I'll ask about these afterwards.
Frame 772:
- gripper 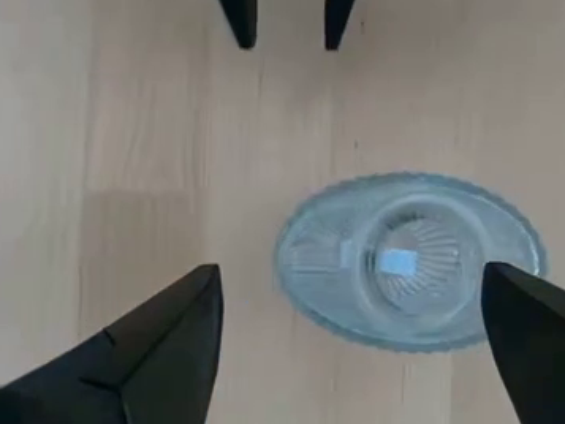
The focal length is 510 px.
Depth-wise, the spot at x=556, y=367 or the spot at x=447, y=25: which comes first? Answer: spot at x=556, y=367
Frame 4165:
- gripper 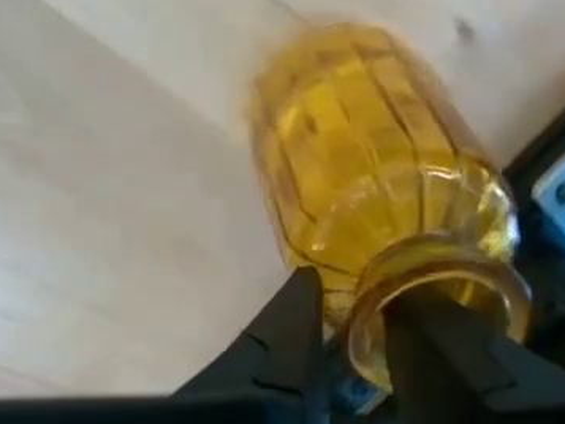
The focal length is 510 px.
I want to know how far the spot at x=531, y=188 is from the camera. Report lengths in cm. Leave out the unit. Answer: 18.7
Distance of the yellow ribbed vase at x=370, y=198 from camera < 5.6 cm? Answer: no
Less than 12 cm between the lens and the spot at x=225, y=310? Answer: no
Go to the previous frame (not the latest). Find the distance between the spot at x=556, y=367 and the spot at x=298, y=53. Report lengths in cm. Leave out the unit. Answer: 14.9
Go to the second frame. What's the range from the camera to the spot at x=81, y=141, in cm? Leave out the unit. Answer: 17.9
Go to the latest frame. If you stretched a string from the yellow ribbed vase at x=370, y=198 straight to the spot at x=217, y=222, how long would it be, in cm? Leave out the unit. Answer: 10.4
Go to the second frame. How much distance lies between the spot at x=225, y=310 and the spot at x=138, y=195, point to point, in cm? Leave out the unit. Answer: 6.3
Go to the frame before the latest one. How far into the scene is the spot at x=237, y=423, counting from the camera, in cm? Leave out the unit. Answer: 19.2
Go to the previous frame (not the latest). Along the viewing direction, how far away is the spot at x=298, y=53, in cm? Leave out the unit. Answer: 19.6
